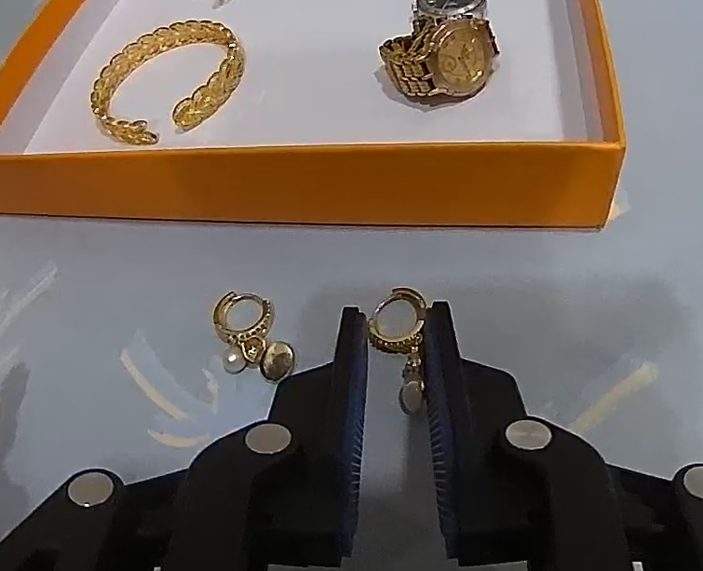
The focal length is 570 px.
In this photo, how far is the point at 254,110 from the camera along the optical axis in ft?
0.585

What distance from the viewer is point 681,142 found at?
0.453 feet

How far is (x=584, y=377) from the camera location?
0.118 m

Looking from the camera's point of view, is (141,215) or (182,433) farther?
(141,215)

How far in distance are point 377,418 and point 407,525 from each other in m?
0.025

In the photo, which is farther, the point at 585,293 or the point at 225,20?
the point at 225,20

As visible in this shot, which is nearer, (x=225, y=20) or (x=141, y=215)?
(x=141, y=215)

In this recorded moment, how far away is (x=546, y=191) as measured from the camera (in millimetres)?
123

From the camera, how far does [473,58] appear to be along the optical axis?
153mm

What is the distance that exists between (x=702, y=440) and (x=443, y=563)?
6.0cm

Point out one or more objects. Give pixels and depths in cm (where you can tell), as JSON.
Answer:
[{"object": "gold watch", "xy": [441, 57], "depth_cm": 15.0}, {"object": "matching earring", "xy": [250, 336], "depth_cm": 13.9}, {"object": "gold hoop earring", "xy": [395, 318]}, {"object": "orange tray", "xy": [297, 183], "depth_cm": 13.5}, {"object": "gold cuff bracelet", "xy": [167, 80]}]

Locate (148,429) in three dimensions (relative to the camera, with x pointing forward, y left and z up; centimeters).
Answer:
(13.5, 5.0, -3.7)

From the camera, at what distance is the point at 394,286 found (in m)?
0.139

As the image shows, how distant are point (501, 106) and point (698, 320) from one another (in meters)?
0.082

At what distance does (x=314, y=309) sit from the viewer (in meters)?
0.141

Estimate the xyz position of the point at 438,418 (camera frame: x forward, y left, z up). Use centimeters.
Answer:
(9.1, -1.4, -2.2)

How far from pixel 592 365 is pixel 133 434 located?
11.0 centimetres

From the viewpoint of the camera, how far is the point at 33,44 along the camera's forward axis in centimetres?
19.2
